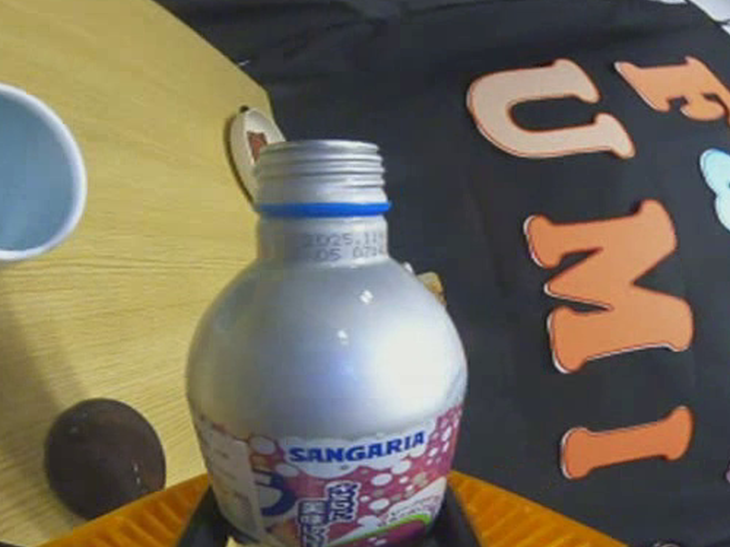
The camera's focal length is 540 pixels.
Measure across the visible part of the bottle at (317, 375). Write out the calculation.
Real size ~ 5.3 cm
Opposite edges: (190, 350), (462, 405)
Apparent size = sqrt((462 - 190)**2 + (405 - 350)**2) = 278 px
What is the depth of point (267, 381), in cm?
8.7
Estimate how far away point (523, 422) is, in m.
0.838
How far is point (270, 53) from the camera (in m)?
1.019
